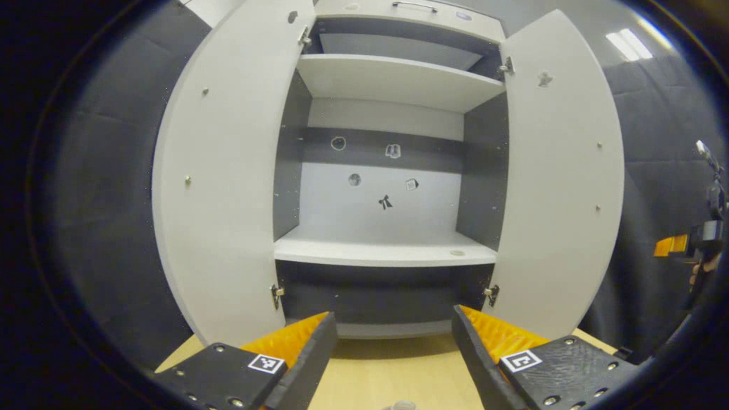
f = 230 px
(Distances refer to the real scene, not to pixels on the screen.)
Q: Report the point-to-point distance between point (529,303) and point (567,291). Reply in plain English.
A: I'd say 10.0 cm.
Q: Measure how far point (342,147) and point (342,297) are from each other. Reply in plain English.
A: It's about 51.5 cm.
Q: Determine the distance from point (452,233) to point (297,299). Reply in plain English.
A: Somewhere around 52.3 cm.
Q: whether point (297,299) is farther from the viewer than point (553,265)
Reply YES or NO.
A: YES.
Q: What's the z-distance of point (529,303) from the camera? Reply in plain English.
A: About 29.8 cm.
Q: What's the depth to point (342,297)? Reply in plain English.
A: It's 60.6 cm away.
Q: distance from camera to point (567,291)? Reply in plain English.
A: 21.5 cm, roughly.
